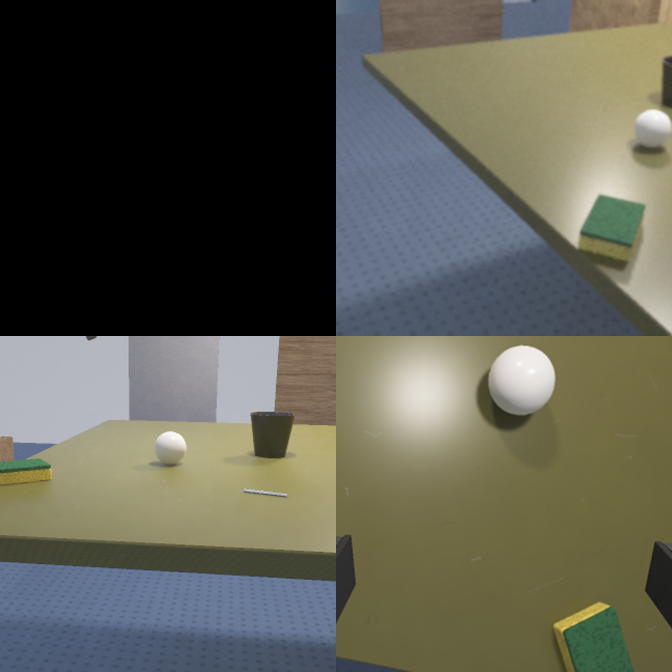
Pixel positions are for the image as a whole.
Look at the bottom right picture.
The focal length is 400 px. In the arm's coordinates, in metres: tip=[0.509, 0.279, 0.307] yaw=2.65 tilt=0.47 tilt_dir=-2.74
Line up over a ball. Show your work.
Ball: at (521, 380)
Where the gripper would land: (399, 523)
Error right in the image ≈ 0.086 m
Error up in the image ≈ 0.117 m
Image right, in the arm's axes = (cos(yaw), sin(yaw)) = (cos(2.65), sin(2.65)) = (-0.882, 0.472)
Image up, in the arm's axes = (-sin(yaw), cos(yaw)) = (-0.472, -0.882)
Move = error right × image right + error up × image up = 0.086 × (-0.882, 0.472) + 0.117 × (-0.472, -0.882) = (-0.131, -0.063) m
Goal = tip + move = (0.509, 0.279) + (-0.131, -0.063) = (0.378, 0.216) m
Distance to move = √((-0.131)² + (-0.063)²) = 0.145 m
Lined up already (within 0.02 m)? 0.145 ≥ 0.02, so no
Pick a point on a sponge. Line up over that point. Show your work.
Sponge: at (593, 641)
Where the gripper would land: (399, 523)
Error right in the image ≈ 0.179 m
Error up in the image ≈ -0.107 m
Image right, in the arm's axes = (cos(yaw), sin(yaw)) = (cos(2.65), sin(2.65)) = (-0.882, 0.472)
Image up, in the arm's axes = (-sin(yaw), cos(yaw)) = (-0.472, -0.882)
Move = error right × image right + error up × image up = 0.179 × (-0.882, 0.472) + (-0.107) × (-0.472, -0.882) = (-0.107, 0.179) m
Goal = tip + move = (0.509, 0.279) + (-0.107, 0.179) = (0.402, 0.458) m
Distance to move = √((-0.107)² + 0.179²) = 0.209 m
Lined up already (within 0.02 m)? 0.209 ≥ 0.02, so no
